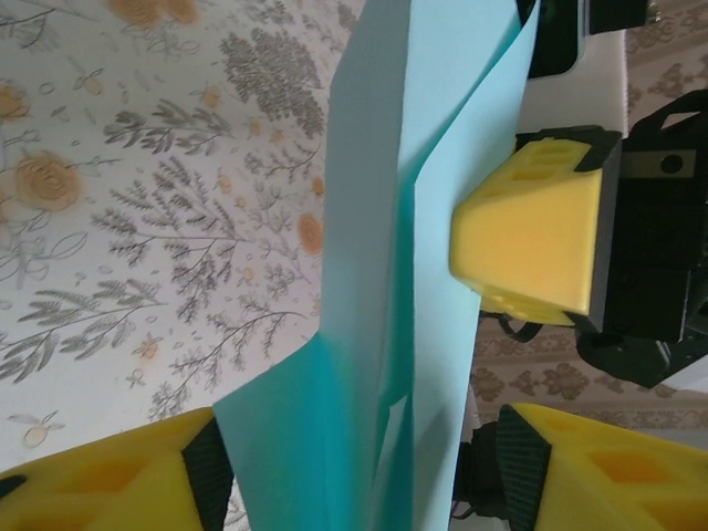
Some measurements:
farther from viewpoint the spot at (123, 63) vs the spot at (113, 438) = The spot at (123, 63)
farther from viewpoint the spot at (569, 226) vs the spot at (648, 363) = The spot at (648, 363)
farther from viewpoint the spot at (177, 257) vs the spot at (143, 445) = The spot at (177, 257)
